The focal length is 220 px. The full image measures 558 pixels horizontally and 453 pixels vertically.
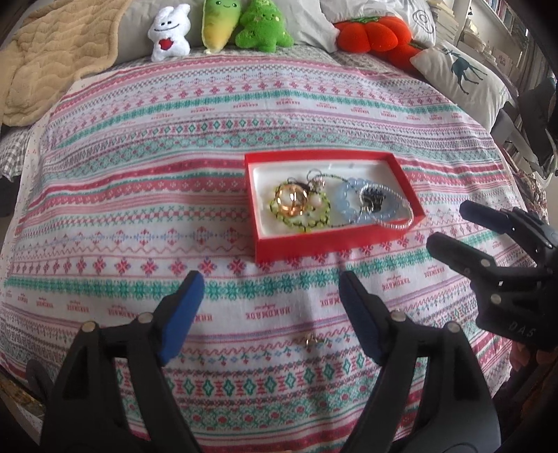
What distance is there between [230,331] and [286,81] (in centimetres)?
39.7

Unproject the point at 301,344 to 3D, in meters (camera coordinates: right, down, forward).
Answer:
(0.029, 0.115, 0.171)

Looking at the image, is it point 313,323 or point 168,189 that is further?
point 168,189

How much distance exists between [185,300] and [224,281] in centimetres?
10.1

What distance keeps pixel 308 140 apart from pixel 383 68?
1.895ft

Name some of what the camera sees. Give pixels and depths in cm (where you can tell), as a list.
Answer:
- green beaded bracelet (315, 223)
- pale blue bead bracelet (344, 198)
- red box (348, 240): 19.6 cm
- patterned bedspread (140, 195): 21.2 cm

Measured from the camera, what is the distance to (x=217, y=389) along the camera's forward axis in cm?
13.7

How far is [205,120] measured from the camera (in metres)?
0.28

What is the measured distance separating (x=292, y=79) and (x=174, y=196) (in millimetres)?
304

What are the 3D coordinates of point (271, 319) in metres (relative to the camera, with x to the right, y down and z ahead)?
(0.002, 0.092, 0.182)

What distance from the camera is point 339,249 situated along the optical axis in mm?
216

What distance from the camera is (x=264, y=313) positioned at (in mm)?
184

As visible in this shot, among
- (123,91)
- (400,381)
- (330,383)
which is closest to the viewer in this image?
(400,381)

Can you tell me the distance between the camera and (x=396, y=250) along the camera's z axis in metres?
0.22

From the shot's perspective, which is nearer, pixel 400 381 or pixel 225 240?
pixel 400 381

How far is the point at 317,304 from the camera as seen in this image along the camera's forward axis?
18.8 cm

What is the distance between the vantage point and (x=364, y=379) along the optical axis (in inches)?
5.72

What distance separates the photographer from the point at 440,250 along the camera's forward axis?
10.6 cm
